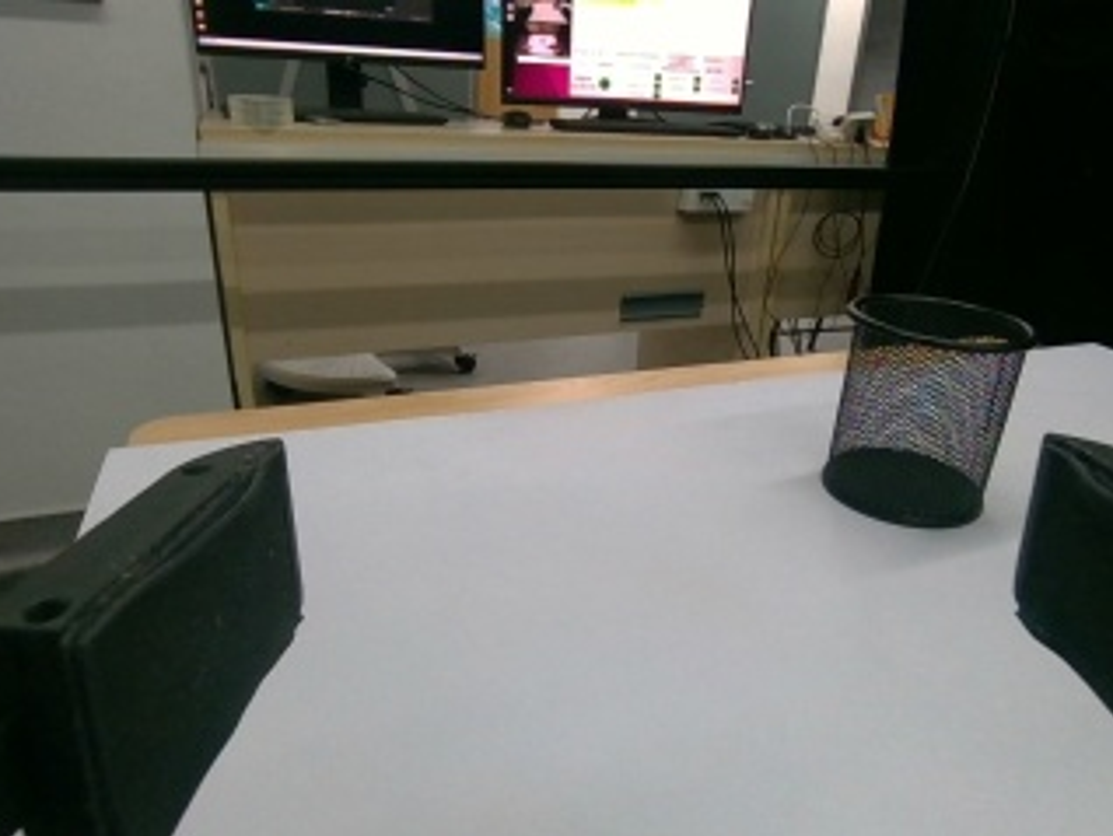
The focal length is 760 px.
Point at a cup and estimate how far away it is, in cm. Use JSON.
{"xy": [936, 355], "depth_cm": 34.6}
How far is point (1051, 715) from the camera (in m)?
0.263
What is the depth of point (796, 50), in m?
2.827
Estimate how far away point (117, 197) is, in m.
1.213
